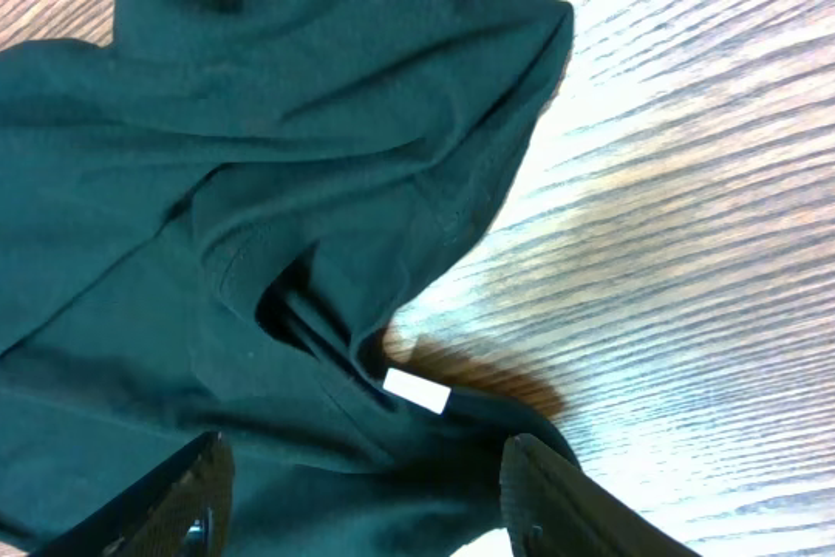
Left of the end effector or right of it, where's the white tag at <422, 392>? Hmm, right.
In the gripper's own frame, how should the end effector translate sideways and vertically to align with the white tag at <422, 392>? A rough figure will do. It's 1 inch right and 3 inches down in the gripper's frame.
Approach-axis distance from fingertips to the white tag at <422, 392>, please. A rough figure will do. 4 inches along the approach axis.
